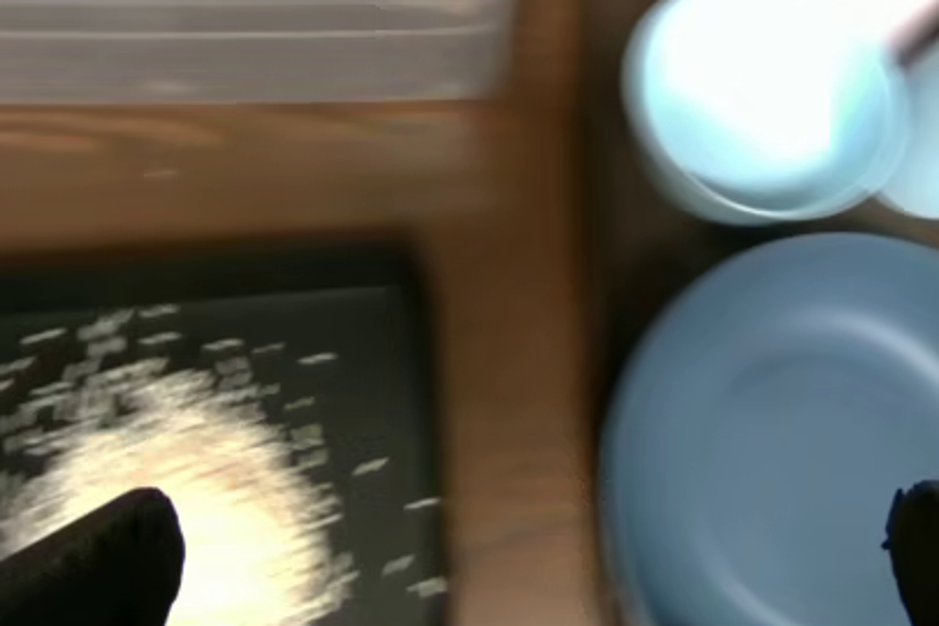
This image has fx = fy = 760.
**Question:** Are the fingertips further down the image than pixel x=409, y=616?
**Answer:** nope

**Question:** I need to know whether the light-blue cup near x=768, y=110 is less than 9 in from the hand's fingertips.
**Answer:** nope

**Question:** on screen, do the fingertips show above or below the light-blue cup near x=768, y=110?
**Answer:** below

